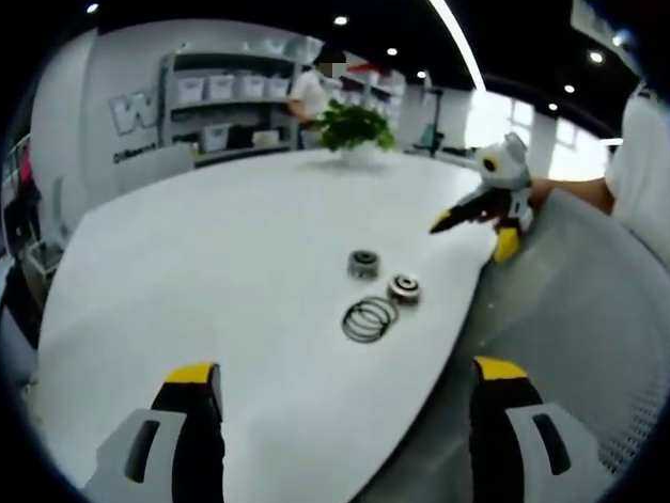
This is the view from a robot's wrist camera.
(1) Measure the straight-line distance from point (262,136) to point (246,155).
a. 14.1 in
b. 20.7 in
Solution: a. 14.1 in
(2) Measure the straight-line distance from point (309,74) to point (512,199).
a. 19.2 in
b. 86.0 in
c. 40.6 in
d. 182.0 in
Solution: b. 86.0 in
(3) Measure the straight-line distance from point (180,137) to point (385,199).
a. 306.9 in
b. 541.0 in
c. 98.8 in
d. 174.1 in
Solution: c. 98.8 in
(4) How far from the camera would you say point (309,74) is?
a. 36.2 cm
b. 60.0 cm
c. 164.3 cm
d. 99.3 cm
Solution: c. 164.3 cm
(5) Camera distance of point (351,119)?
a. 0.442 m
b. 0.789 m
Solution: b. 0.789 m
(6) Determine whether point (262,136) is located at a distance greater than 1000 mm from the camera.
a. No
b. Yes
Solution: b. Yes
